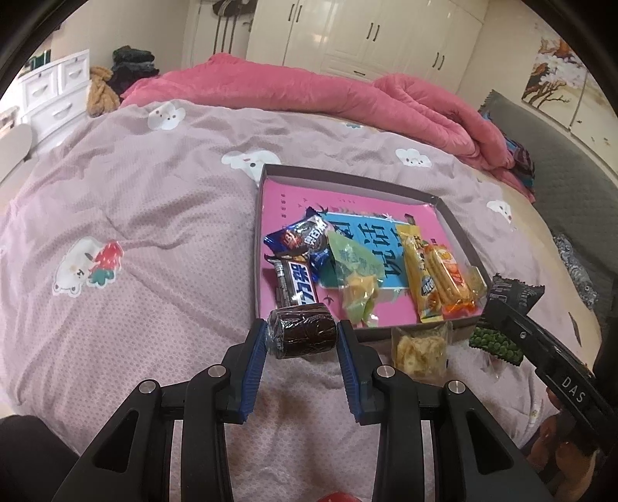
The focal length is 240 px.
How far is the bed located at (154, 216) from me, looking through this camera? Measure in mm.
231 millimetres
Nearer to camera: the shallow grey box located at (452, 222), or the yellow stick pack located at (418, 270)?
the yellow stick pack
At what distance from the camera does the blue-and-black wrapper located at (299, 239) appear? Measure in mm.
231 millimetres
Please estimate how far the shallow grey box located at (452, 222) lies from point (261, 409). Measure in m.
0.373 metres
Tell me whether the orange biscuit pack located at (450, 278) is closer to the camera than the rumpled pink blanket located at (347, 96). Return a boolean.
true
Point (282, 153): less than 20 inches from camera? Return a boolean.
true
